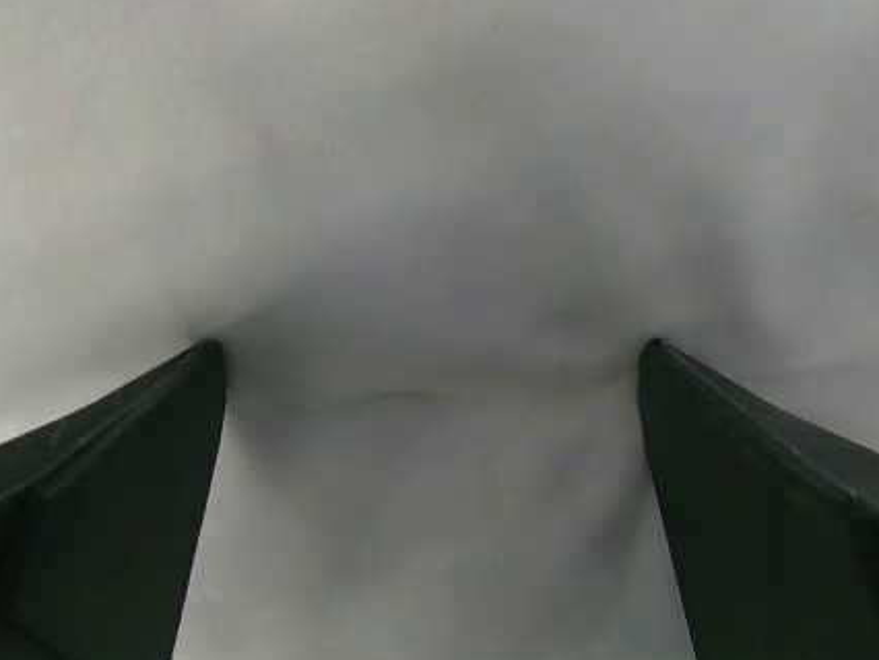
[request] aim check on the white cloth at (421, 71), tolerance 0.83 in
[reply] nope
